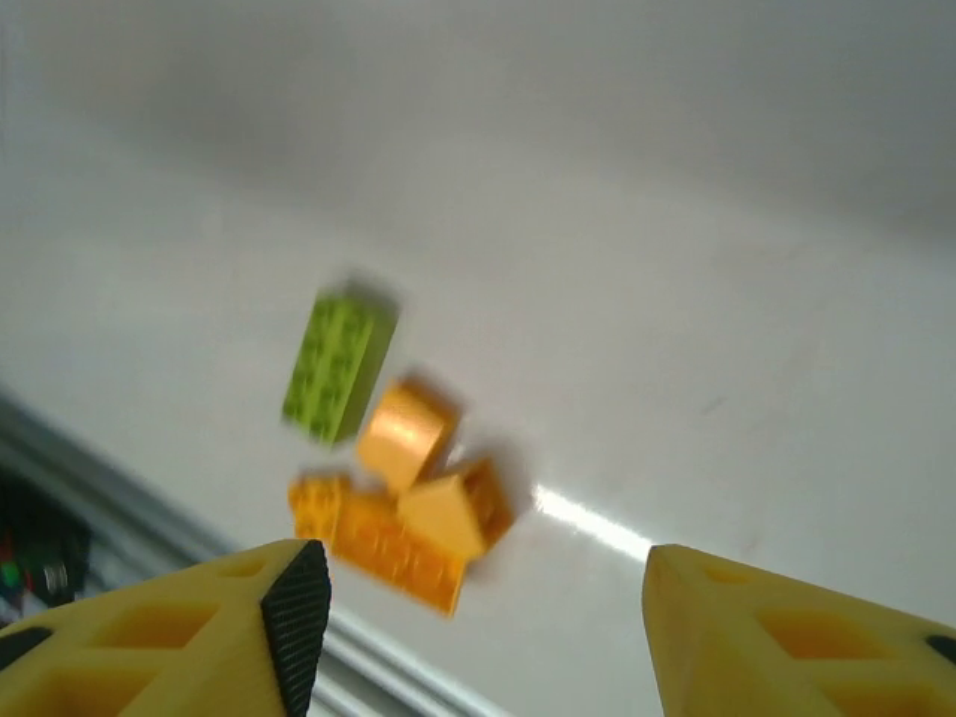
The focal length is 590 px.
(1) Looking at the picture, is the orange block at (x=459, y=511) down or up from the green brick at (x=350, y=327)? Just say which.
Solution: down
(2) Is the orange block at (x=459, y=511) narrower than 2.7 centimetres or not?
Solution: no
